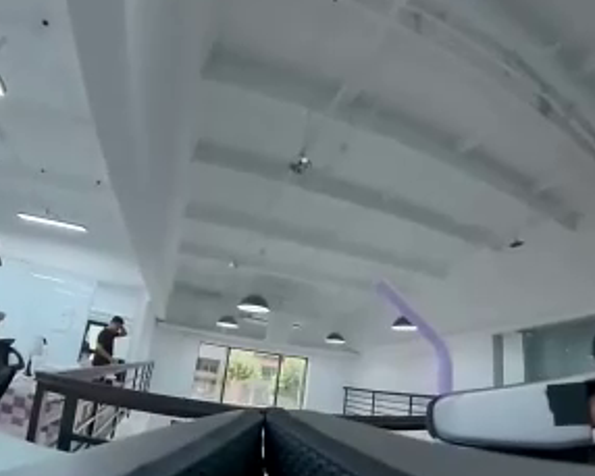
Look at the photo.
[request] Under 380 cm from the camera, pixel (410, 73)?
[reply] yes
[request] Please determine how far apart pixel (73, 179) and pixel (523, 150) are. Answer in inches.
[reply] 254.5 in
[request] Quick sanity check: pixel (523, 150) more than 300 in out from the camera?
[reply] no
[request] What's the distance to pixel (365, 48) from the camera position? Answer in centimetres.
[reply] 244.0 cm
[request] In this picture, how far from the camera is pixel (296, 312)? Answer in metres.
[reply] 7.040 m
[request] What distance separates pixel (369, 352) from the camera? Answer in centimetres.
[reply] 726.0 cm
